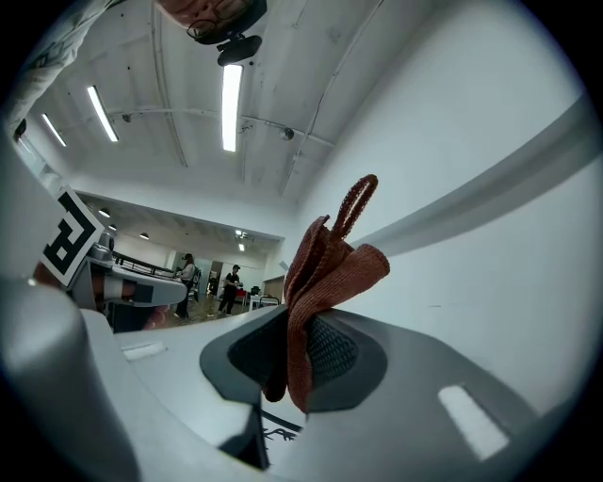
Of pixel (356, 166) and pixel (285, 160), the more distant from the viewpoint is pixel (285, 160).
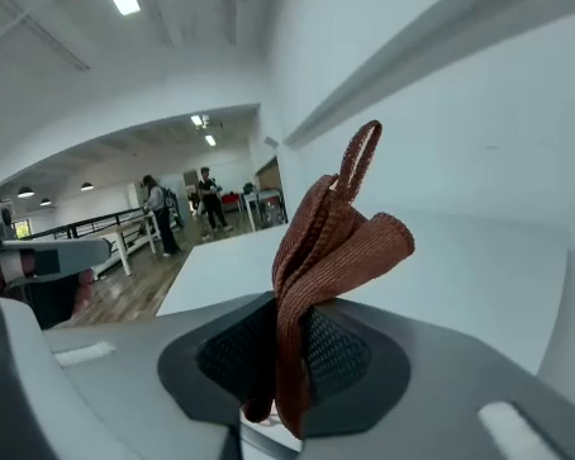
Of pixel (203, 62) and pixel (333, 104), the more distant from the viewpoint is pixel (203, 62).
